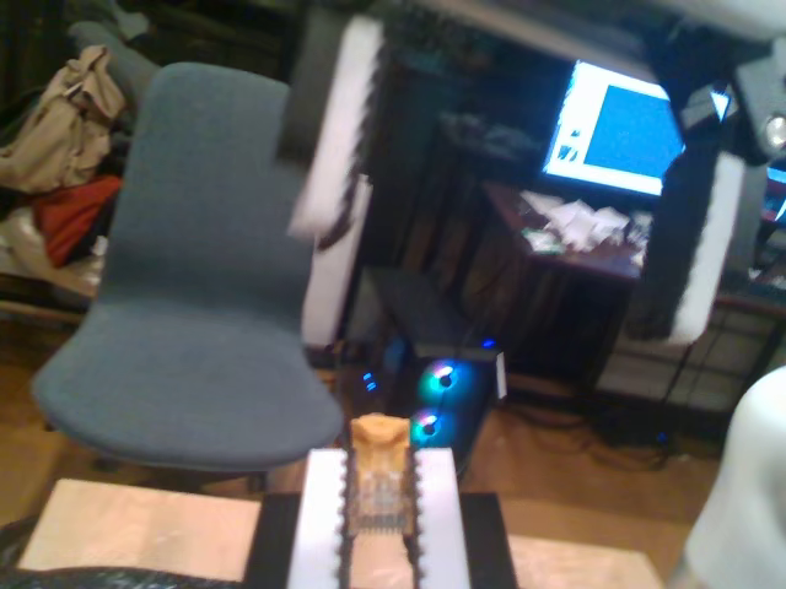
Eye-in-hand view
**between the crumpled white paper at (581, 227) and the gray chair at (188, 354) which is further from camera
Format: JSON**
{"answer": "crumpled white paper"}

